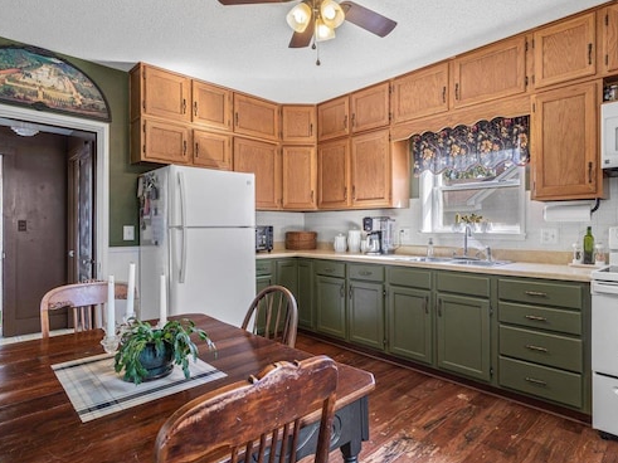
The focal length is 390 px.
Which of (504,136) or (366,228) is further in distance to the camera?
(366,228)

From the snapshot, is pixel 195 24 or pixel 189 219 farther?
pixel 189 219

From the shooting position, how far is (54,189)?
4729 mm

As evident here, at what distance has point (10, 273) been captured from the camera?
441 centimetres

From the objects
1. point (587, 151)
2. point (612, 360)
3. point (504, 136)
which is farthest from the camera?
point (504, 136)

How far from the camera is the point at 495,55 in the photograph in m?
2.83

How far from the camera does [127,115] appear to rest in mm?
3673

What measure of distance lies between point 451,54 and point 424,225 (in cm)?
149

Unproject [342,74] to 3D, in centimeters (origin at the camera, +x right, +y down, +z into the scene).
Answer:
(32, -141, 354)

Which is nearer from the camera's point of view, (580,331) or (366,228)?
(580,331)

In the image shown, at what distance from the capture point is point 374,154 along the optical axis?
376 cm

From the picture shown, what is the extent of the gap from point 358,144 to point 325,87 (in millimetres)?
636

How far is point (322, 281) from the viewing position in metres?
3.88

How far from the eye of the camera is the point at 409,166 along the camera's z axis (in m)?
3.77

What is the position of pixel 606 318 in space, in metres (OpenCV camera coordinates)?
(1.66, 0.49, 1.99)

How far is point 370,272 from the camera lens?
3373 millimetres

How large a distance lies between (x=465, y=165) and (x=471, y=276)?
1.13 metres

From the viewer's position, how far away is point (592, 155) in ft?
7.66

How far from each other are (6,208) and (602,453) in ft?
18.2

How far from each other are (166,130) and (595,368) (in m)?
3.69

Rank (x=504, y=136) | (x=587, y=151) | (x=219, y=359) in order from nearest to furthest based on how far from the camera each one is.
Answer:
1. (x=219, y=359)
2. (x=587, y=151)
3. (x=504, y=136)

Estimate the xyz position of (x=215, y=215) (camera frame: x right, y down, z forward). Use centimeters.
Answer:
(-79, -13, 344)

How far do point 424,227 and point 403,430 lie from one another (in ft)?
6.56
